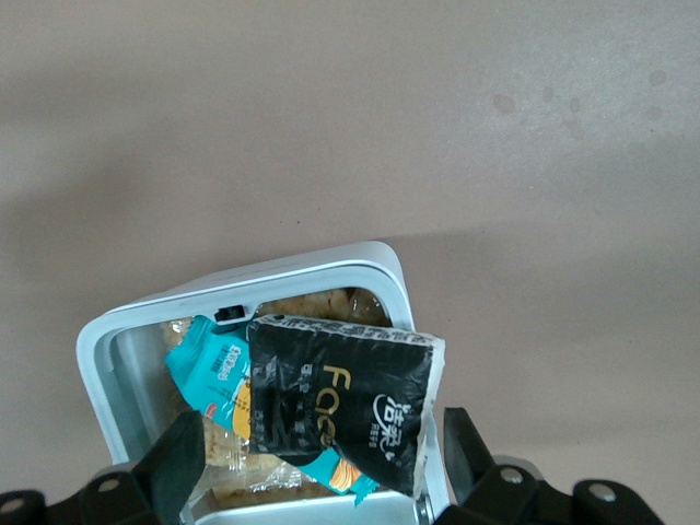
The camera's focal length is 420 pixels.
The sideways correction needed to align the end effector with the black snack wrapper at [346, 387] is 0.8 cm to the right.
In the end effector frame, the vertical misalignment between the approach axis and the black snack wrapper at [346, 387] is 1.3 cm up.
